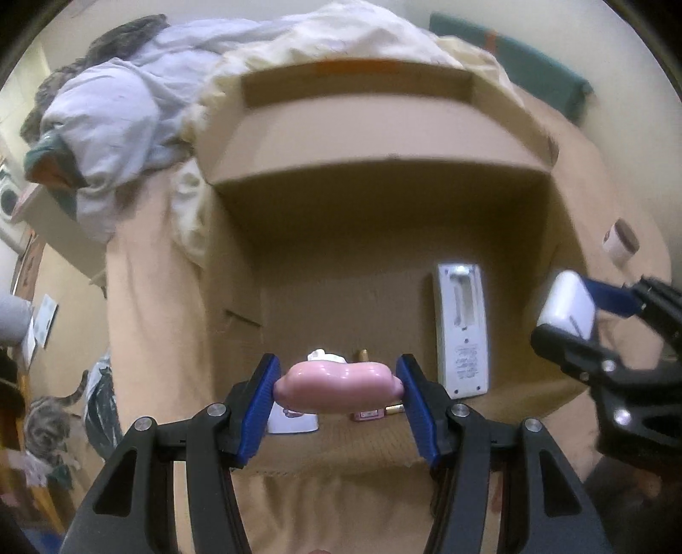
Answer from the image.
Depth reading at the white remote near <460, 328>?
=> roughly 8.3 inches
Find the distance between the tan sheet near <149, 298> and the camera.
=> roughly 10.0 inches
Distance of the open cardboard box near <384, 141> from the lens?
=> roughly 6.7 inches
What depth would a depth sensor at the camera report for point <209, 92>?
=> roughly 9.8 inches
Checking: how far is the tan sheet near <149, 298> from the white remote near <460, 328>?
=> roughly 13.2 inches
